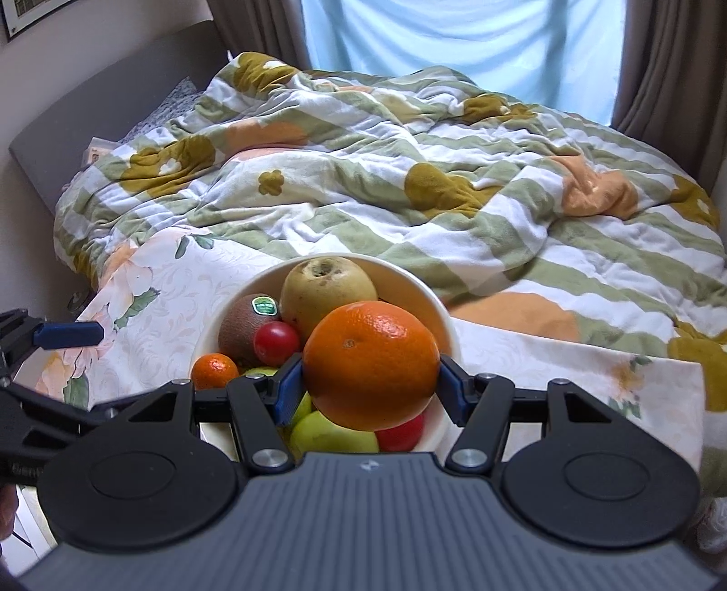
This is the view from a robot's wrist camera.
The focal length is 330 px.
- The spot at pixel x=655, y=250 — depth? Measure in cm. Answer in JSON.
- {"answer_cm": 49.3}
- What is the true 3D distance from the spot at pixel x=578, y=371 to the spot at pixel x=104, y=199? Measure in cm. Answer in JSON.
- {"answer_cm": 112.0}
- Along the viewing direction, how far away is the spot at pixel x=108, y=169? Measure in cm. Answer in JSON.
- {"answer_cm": 75.9}
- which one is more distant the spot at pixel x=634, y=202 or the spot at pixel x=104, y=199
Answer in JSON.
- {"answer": "spot at pixel x=104, y=199"}
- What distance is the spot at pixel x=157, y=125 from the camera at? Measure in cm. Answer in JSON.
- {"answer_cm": 98.5}
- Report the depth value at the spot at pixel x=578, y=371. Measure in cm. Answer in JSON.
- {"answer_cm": 23.0}
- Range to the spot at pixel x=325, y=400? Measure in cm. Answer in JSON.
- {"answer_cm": 11.7}
